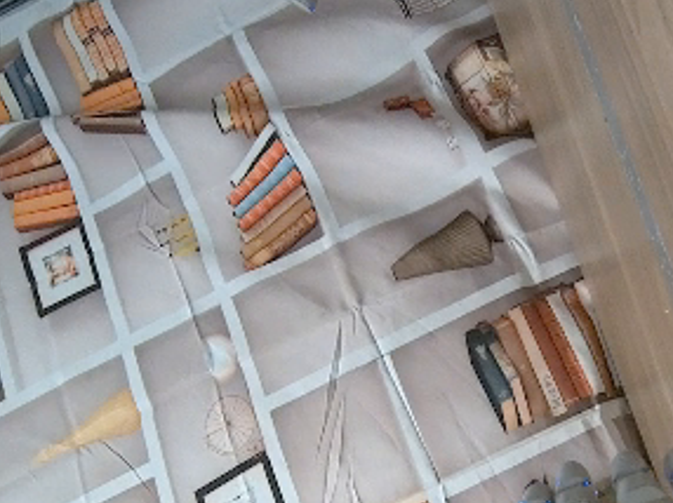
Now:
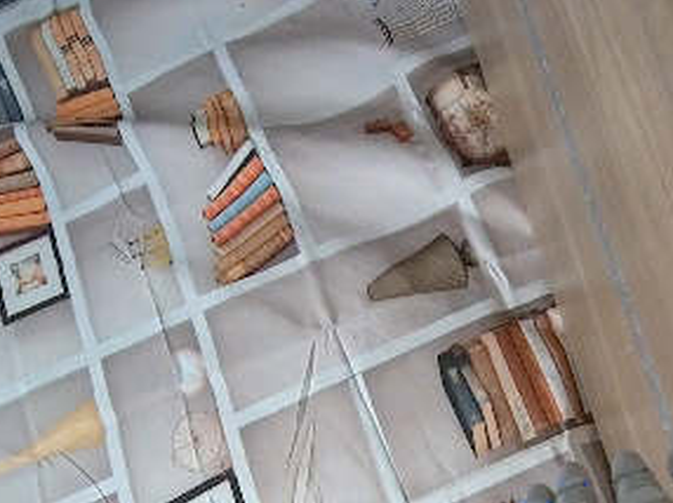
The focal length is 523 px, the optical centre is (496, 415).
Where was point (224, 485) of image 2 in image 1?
[258, 468]
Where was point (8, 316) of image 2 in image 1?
[43, 308]
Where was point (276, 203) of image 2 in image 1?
[299, 186]
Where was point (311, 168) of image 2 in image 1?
[333, 149]
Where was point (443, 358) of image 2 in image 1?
[470, 336]
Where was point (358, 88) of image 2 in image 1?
[377, 65]
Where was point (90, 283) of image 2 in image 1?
[120, 273]
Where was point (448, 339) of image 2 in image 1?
[475, 316]
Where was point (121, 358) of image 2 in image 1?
[153, 346]
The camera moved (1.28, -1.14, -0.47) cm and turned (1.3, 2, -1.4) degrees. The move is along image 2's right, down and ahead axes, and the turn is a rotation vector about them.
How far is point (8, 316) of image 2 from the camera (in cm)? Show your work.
Same point in image 1: (43, 308)
Lens distortion: small, but non-square pixels can throw off triangulation
Estimated depth: about 68.2 cm
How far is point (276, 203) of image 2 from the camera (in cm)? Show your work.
Same point in image 1: (299, 186)
Lens distortion: small, but non-square pixels can throw off triangulation
Estimated depth: about 67.8 cm
